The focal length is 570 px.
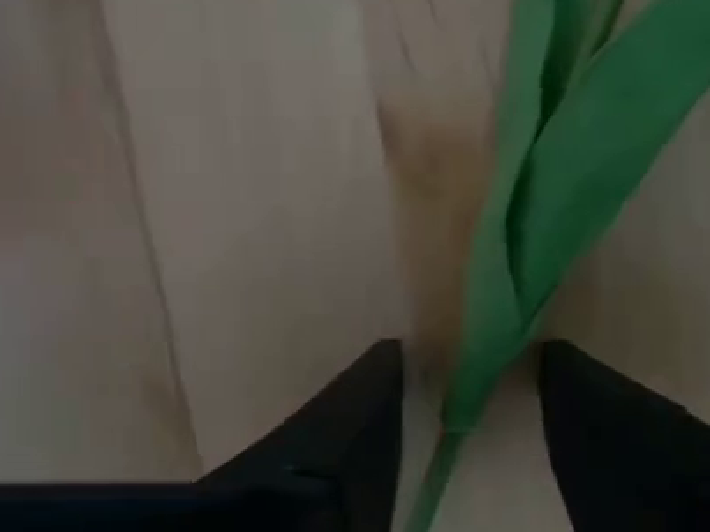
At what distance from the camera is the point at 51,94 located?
4.25 inches

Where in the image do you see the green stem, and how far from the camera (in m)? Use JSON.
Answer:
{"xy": [515, 282], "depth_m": 0.101}

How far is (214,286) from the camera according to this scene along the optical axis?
0.357 ft

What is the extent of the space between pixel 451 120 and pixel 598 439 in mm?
57

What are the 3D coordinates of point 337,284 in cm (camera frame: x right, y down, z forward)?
(-0.3, 0.3, 10.6)

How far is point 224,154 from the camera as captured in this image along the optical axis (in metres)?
0.106

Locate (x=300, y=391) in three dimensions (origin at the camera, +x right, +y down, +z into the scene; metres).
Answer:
(-0.010, 0.024, 0.109)

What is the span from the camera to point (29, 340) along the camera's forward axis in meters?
0.114

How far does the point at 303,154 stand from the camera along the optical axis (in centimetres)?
10.4

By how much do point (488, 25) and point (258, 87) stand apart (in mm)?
42

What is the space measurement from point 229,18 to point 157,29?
0.51 inches

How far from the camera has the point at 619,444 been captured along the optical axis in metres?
0.068

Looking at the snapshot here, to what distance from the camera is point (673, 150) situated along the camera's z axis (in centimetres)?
9.4

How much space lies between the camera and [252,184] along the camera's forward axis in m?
0.106

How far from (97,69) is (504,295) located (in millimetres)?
83
